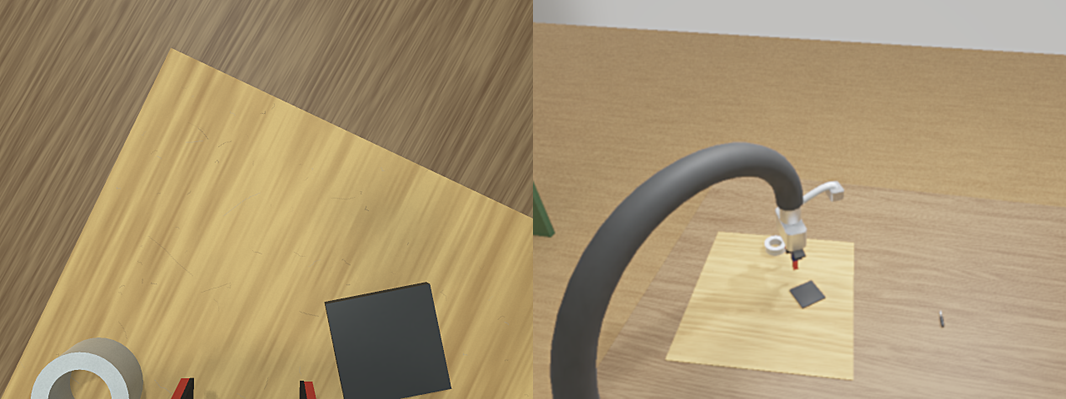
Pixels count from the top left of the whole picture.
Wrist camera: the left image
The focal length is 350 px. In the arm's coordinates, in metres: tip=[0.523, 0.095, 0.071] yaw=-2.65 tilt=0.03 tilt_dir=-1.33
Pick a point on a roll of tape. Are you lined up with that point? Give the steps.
Roll of tape: at (97, 360)
Spot straight below the gripper: (250, 359)
Gap right in the picture ~ -0.075 m
Gap up in the picture ~ 0.005 m
Picture right, in the arm's axes = (cos(yaw), sin(yaw)) = (cos(-2.65), sin(-2.65)) = (-0.882, -0.472)
Picture up, in the arm's axes = (-sin(yaw), cos(yaw)) = (0.472, -0.882)
Move = gap right * picture right + gap up * picture up = -0.075 * (-0.882, -0.472) + 0.005 * (0.472, -0.882) = (0.069, 0.031) m
New position = tip + move = (0.523, 0.095) + (0.069, 0.031) = (0.592, 0.126) m
Length of the move = sqrt(0.069**2 + 0.031**2) = 0.076 m
Lined up (within 0.02 m)? 0.076 >= 0.02, so no
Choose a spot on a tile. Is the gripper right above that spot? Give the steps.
Tile: at (388, 343)
Spot straight below the gripper: (250, 359)
Gap right in the picture ~ 0.074 m
Gap up in the picture ~ 0.013 m
Picture right, in the arm's axes = (cos(yaw), sin(yaw)) = (cos(-2.65), sin(-2.65)) = (-0.882, -0.472)
Picture up, in the arm's axes = (-sin(yaw), cos(yaw)) = (0.472, -0.882)
Move = gap right * picture right + gap up * picture up = 0.074 * (-0.882, -0.472) + 0.013 * (0.472, -0.882) = (-0.059, -0.046) m
New position = tip + move = (0.523, 0.095) + (-0.059, -0.046) = (0.464, 0.049) m
Length of the move = sqrt((-0.059)**2 + (-0.046)**2) = 0.075 m
Lined up (within 0.02 m)? 0.075 >= 0.02, so no
